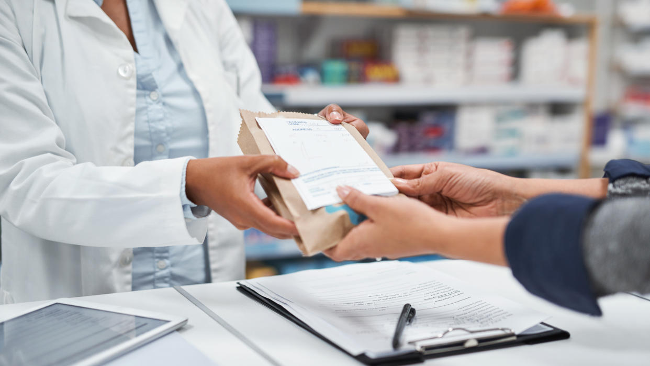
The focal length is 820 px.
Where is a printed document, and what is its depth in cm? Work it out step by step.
Location: (381, 305)
Opposite edges: (243, 284), (545, 315)
Apparent span = √((545 − 243)² + (315 − 284)²) = 304 px
Real span ≈ 33.3 cm
Distance = focal length × real span ÷ apparent span = 820 × 33.3 ÷ 304 = 89.8 cm
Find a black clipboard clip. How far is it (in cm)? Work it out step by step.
Location: (464, 343)
Opposite edges: (408, 343), (515, 334)
Apparent span = √((515 − 408)² + (343 − 334)²) = 107 px
Real span ≈ 10.4 cm
Distance = focal length × real span ÷ apparent span = 820 × 10.4 ÷ 107 = 79.7 cm
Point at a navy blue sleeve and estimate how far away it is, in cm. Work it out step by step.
Location: (552, 251)
Opposite edges: (539, 196), (567, 307)
Apparent span = √((567 − 539)² + (307 − 196)²) = 114 px
Real span ≈ 10.0 cm
Distance = focal length × real span ÷ apparent span = 820 × 10.0 ÷ 114 = 71.9 cm
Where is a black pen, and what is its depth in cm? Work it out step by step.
Location: (402, 323)
Opposite edges: (392, 348), (410, 304)
Apparent span = √((410 − 392)² + (348 − 304)²) = 48 px
Real span ≈ 4.8 cm
Distance = focal length × real span ÷ apparent span = 820 × 4.8 ÷ 48 = 82.0 cm
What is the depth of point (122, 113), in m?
1.019
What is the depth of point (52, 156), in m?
0.927
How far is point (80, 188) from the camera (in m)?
0.902
